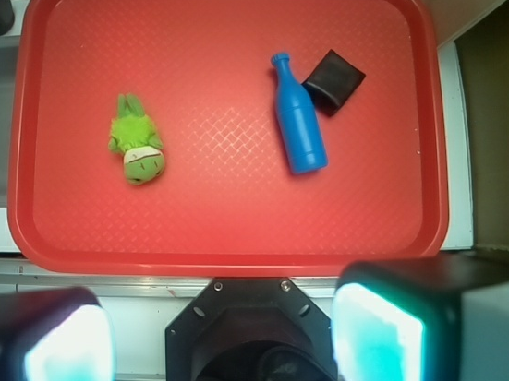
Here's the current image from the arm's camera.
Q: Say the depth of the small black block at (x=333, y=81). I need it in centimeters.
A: Somewhere near 26.2 cm.
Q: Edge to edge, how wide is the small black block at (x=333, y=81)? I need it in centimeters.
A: roughly 3.9 cm
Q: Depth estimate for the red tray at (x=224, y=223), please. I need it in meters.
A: The red tray at (x=224, y=223) sits about 0.284 m away.
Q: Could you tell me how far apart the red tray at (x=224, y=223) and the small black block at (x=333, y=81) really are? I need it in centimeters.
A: They're about 15.9 cm apart.
